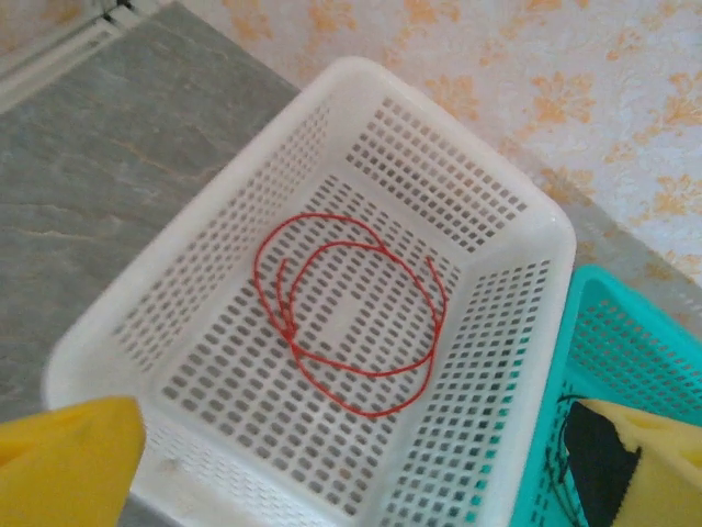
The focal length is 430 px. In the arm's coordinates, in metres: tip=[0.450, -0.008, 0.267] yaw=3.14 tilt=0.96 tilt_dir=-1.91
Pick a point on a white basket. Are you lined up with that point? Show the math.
White basket: at (249, 447)
Going straight down, the gripper lands at: (208, 449)
Offset right in the image ≈ 0.031 m
Offset up in the image ≈ 0.002 m
Image right, in the arm's axes = (cos(yaw), sin(yaw)) = (cos(3.14), sin(3.14)) = (-1.000, 0.002)
Image up, in the arm's axes = (-sin(yaw), cos(yaw)) = (-0.002, -1.000)
Move = offset right * image right + offset up * image up = 0.031 * (-1.000, 0.002) + 0.002 * (-0.002, -1.000) = (-0.031, -0.002) m
Target = tip + move = (0.450, -0.008) + (-0.031, -0.002) = (0.419, -0.010) m
Distance to move = sqrt((-0.031)^2 + (-0.002)^2) = 0.031 m
Lined up (within 0.02 m)? 0.031 >= 0.02, so no
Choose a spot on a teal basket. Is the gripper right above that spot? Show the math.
Teal basket: at (622, 351)
Going straight down, the gripper lands at: (208, 449)
Offset right in the image ≈ 0.376 m
Offset up in the image ≈ 0.089 m
Image right, in the arm's axes = (cos(yaw), sin(yaw)) = (cos(3.14), sin(3.14)) = (-1.000, 0.002)
Image up, in the arm's axes = (-sin(yaw), cos(yaw)) = (-0.002, -1.000)
Move = offset right * image right + offset up * image up = 0.376 * (-1.000, 0.002) + 0.089 * (-0.002, -1.000) = (-0.376, -0.088) m
Target = tip + move = (0.450, -0.008) + (-0.376, -0.088) = (0.074, -0.096) m
Distance to move = sqrt((-0.376)^2 + (-0.088)^2) = 0.386 m
Lined up (within 0.02 m)? 0.386 >= 0.02, so no
